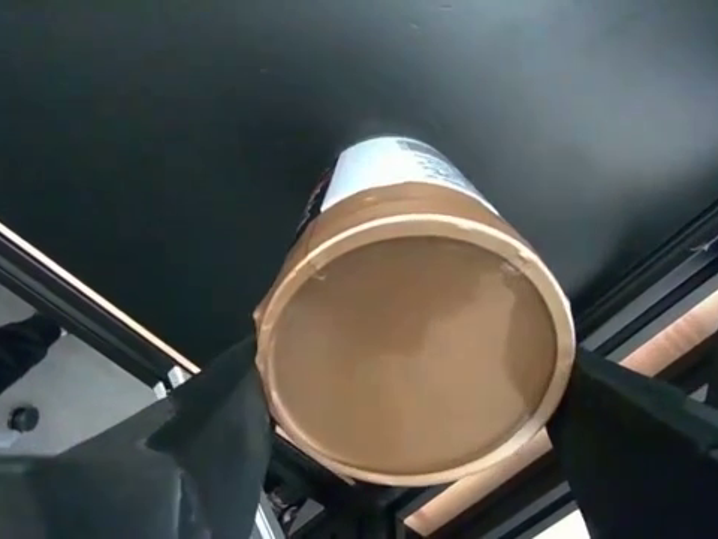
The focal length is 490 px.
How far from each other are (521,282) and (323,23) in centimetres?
12.2

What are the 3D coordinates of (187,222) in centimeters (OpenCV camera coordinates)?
(-6.7, -1.8, 18.9)

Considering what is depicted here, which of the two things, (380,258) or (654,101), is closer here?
(380,258)

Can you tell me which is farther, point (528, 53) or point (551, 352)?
point (528, 53)

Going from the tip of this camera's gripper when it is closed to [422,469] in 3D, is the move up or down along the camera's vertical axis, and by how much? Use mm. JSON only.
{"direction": "down", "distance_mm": 18}

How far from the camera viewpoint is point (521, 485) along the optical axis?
23.3 cm

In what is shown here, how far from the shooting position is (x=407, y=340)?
9.0 centimetres

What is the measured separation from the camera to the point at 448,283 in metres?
0.086

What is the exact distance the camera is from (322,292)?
0.285 feet

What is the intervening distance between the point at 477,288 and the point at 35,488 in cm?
6.9

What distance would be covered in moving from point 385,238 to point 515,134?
0.117 meters

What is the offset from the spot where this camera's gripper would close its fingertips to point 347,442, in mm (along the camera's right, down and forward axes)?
(-14, 13, -17)

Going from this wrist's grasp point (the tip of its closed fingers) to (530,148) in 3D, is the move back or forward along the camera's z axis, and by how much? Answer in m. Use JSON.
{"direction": "forward", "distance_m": 0.070}

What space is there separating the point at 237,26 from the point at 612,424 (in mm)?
159

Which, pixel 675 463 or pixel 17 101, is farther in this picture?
pixel 17 101

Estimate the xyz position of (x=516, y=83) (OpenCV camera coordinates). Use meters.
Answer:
(0.055, -0.065, 0.170)

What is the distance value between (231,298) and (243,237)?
0.028 metres

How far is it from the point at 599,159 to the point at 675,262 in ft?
0.173

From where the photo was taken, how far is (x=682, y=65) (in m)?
0.167

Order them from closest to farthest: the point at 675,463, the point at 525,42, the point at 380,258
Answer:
1. the point at 675,463
2. the point at 380,258
3. the point at 525,42

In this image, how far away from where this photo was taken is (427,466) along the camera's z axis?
9.1 cm

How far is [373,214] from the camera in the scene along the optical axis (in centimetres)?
8.5

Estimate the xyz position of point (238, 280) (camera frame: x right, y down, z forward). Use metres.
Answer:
(-0.049, 0.005, 0.198)

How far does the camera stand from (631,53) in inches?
6.52

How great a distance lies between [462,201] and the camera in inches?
3.60

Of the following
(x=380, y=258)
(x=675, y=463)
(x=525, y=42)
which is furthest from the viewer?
(x=525, y=42)

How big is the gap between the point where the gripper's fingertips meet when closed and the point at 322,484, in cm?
15.8
